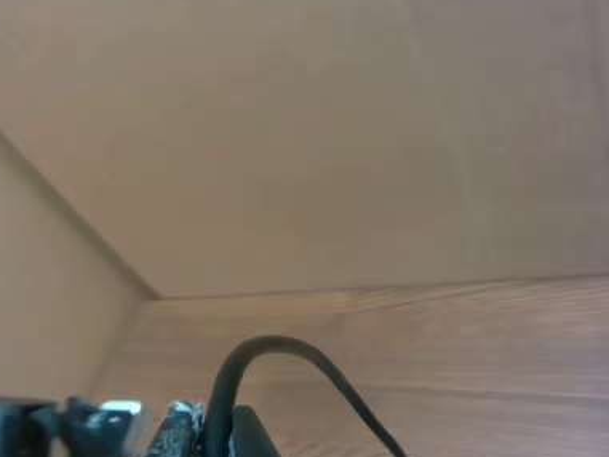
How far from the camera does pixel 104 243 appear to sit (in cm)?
99.6

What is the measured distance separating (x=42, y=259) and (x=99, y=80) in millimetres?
447

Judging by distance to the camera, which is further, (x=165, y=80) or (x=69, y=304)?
(x=69, y=304)

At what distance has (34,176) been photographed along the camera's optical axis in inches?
37.19

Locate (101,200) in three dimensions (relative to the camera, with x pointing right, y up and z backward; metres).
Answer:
(-0.359, 0.050, -0.879)

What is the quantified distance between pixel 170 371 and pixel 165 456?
36.34 inches

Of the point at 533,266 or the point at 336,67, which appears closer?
the point at 336,67

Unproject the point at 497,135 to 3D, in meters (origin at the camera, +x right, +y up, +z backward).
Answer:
(0.199, 0.098, -0.580)

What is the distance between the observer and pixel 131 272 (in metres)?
1.051

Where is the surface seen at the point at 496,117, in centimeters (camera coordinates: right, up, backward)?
(19.2, 11.3, -56.5)

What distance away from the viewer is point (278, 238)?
0.818 metres

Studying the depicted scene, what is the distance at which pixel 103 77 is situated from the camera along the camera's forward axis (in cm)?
66.5

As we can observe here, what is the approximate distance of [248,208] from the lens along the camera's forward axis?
0.783 metres

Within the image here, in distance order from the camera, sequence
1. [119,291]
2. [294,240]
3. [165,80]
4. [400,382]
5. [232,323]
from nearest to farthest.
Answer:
[165,80]
[400,382]
[294,240]
[232,323]
[119,291]

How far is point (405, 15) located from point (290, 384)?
531 millimetres

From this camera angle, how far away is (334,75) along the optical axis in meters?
0.574

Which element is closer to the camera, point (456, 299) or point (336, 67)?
point (336, 67)

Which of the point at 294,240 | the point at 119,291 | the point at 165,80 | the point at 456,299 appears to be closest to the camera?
the point at 165,80

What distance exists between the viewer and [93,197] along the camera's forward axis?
883mm

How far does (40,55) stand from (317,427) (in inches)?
24.96

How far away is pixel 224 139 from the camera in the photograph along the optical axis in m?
0.690

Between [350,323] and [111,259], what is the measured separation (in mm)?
530

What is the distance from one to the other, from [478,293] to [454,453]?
223mm
